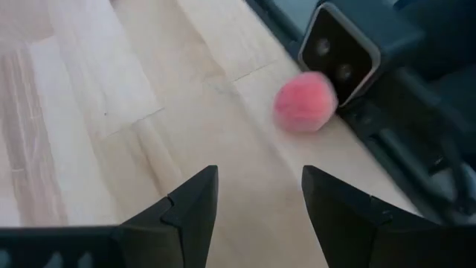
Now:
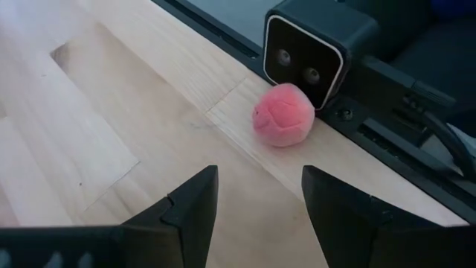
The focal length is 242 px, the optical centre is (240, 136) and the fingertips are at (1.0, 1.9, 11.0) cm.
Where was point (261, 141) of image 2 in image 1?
[277, 121]
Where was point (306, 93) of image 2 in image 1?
[332, 87]
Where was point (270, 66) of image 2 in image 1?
[307, 52]
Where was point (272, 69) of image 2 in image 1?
[308, 56]
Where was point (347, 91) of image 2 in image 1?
[372, 97]
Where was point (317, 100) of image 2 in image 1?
[341, 97]
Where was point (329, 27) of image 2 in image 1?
[374, 30]
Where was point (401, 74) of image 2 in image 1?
[428, 93]
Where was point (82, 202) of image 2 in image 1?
[104, 131]
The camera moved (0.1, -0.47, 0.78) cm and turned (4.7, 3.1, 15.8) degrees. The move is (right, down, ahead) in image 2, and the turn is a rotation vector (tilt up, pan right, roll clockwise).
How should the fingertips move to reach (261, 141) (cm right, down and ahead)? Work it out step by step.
Same point in image 1: (277, 121)
Lens distortion: small
Corrected for the turn = (277, 121) rotated by (-4.7, -3.1, -15.8) degrees = (261, 133)
Shift in y = 133 − 141 = -8 px, too small to triangulate
Depth ≈ 13.8 cm
Right of the camera = (x − centre x) × depth ÷ focal length = (261 − 240) × 13.8 ÷ 242 = 1.2 cm
Down from the camera = (y − centre y) × depth ÷ focal length = (141 − 136) × 13.8 ÷ 242 = 0.3 cm
From the fingertips = (right, down, depth) − fingertips = (1.2, 0.3, 13.8) − (1.0, 1.9, 11.0) = (0.2, -1.6, 2.8) cm
Between the fingers? no
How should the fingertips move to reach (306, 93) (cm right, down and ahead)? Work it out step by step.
Same point in image 1: (332, 87)
Lens distortion: small
Corrected for the turn = (332, 87) rotated by (-4.7, -3.1, -15.8) degrees = (303, 87)
Shift in y = 87 − 93 = -6 px, too small to triangulate
Depth ≈ 12.8 cm
Right of the camera = (x − centre x) × depth ÷ focal length = (306 − 240) × 12.8 ÷ 242 = 3.5 cm
Down from the camera = (y − centre y) × depth ÷ focal length = (93 − 136) × 12.8 ÷ 242 = -2.3 cm
From the fingertips = (right, down, depth) − fingertips = (3.5, -2.3, 12.8) − (1.0, 1.9, 11.0) = (2.5, -4.2, 1.8) cm
Between the fingers? no
